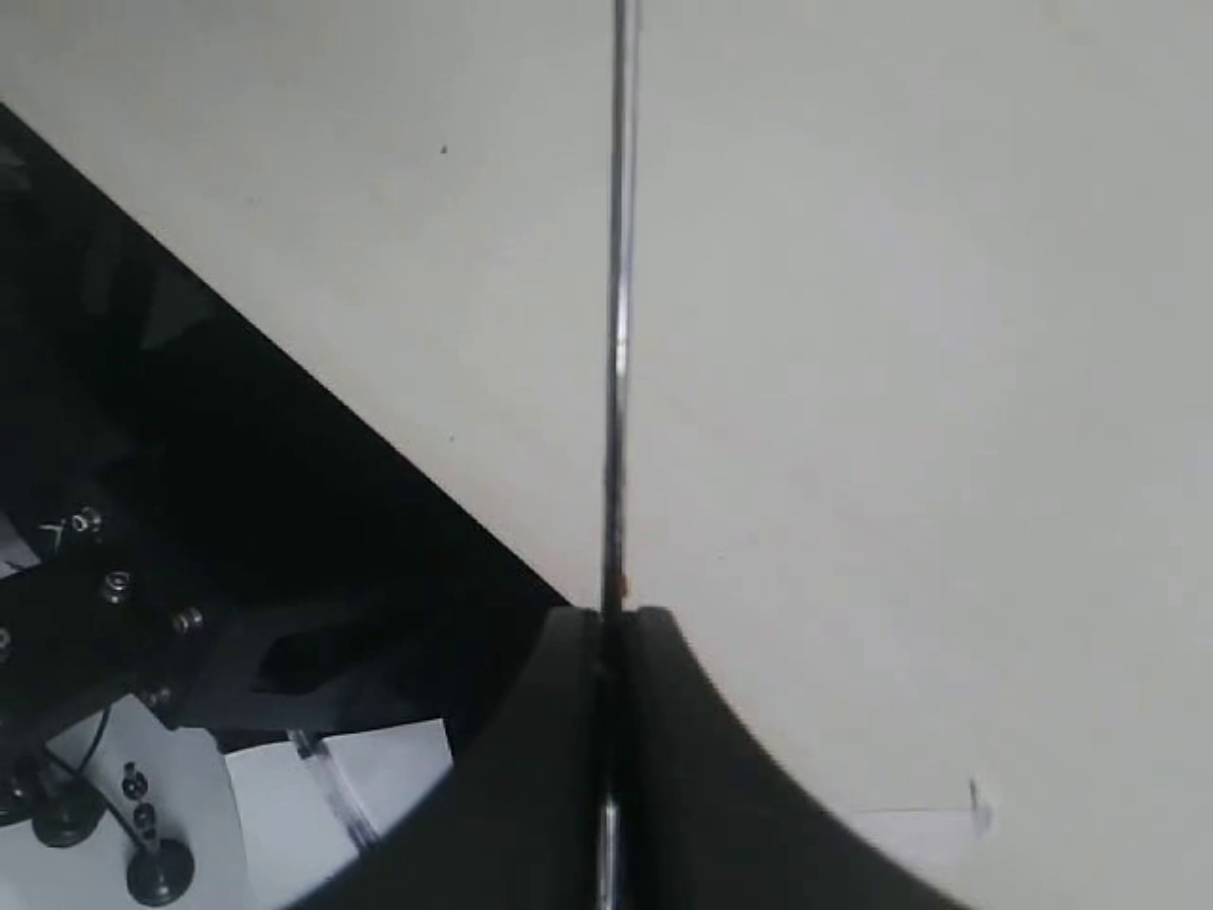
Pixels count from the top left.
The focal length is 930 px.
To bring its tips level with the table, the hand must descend 12 cm.
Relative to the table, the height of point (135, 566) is 3 cm.
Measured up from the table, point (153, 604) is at 4 cm.
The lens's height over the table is 22 cm.
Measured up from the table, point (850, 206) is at 0 cm.
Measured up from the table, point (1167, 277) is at 0 cm.
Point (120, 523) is 3 cm above the table.
